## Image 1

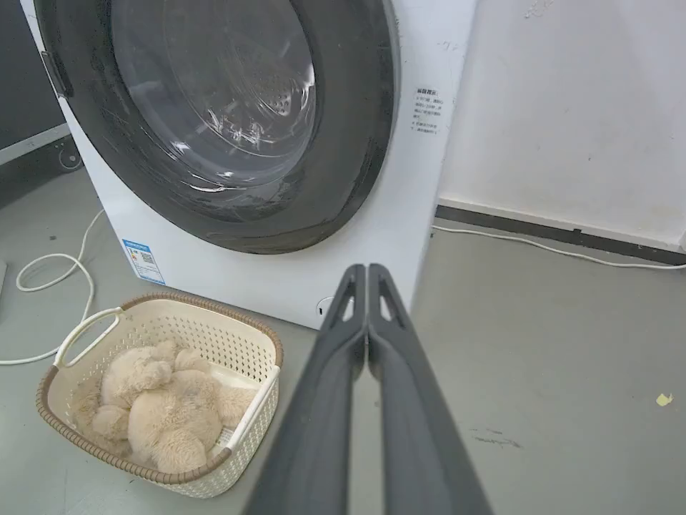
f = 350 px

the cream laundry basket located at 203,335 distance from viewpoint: 621 millimetres
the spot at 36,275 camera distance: 843 millimetres
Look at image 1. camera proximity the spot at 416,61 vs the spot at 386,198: the spot at 416,61
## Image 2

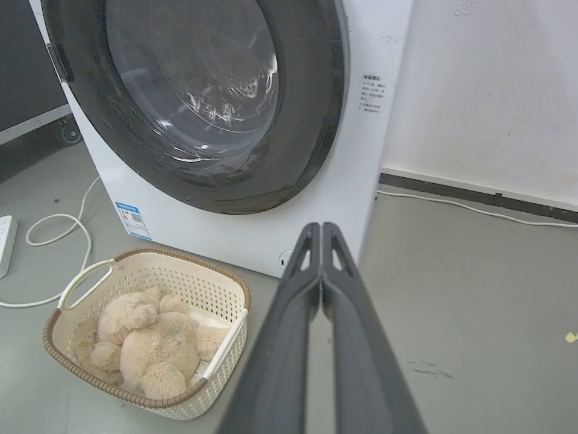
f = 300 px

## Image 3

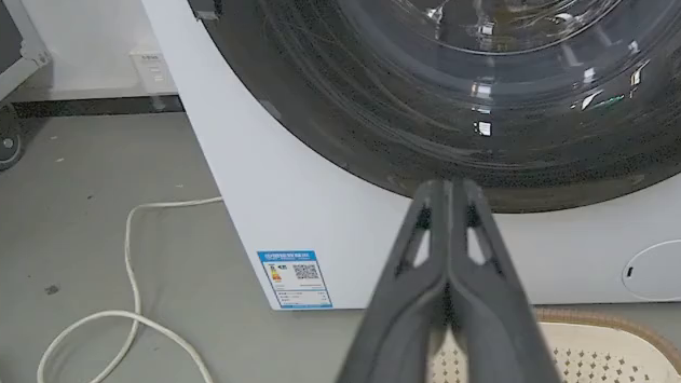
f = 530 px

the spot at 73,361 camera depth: 776 millimetres
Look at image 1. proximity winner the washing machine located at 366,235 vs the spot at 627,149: the washing machine located at 366,235
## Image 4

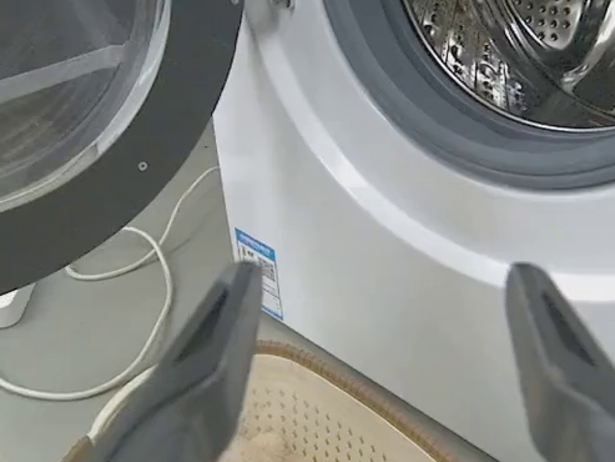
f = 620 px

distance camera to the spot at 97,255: 937 millimetres
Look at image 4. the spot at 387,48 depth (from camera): 496 millimetres
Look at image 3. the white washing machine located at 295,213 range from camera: 590 millimetres
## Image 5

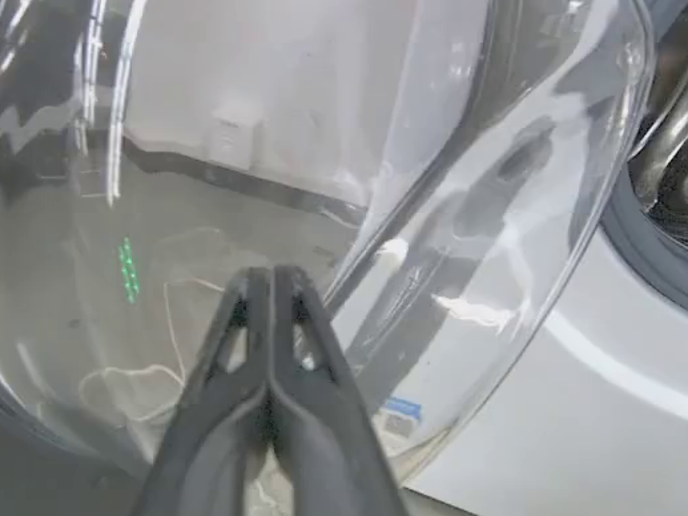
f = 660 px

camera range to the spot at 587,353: 554 millimetres
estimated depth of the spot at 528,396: 582 millimetres
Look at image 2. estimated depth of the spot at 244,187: 501 millimetres
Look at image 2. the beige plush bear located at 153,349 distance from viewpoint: 490 millimetres
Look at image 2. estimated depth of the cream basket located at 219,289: 591 millimetres
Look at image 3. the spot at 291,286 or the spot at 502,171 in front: the spot at 502,171
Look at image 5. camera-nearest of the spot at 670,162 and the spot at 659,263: the spot at 659,263
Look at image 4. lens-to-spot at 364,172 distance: 546 millimetres
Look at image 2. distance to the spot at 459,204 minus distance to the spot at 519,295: 275 millimetres
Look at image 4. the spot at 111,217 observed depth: 513 millimetres
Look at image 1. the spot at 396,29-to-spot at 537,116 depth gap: 466 millimetres
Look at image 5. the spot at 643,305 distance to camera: 532 millimetres
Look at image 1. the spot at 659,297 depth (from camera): 810 millimetres
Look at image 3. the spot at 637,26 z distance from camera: 403 millimetres
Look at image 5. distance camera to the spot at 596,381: 555 millimetres
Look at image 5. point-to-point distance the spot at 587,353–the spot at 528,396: 65 millimetres
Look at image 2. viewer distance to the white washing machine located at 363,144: 416 millimetres
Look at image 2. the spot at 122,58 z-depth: 504 millimetres
